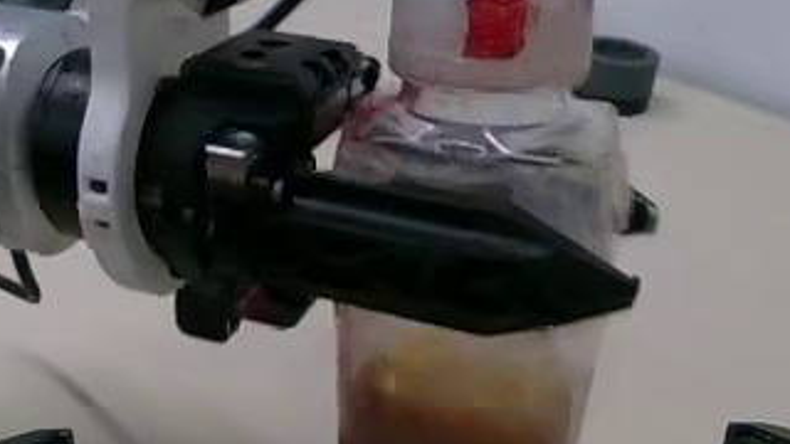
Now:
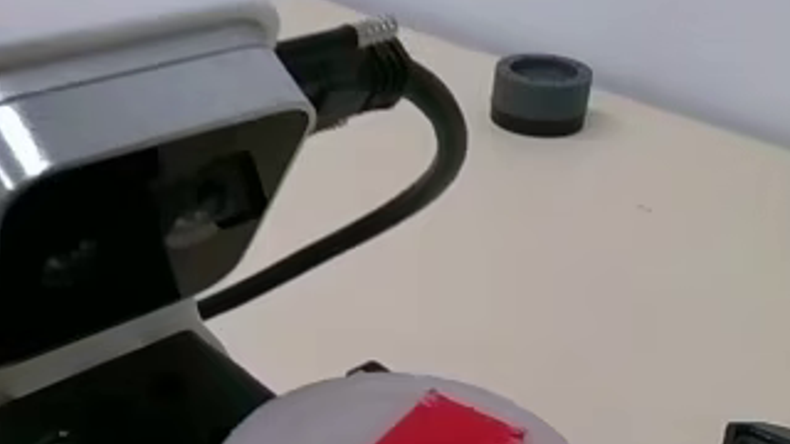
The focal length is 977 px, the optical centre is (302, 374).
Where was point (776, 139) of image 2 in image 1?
out of view
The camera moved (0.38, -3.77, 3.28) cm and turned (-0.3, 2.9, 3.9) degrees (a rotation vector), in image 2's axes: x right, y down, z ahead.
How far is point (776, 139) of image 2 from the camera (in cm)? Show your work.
In image 1: out of view, so can't triangulate
Depth ≈ 66.6 cm
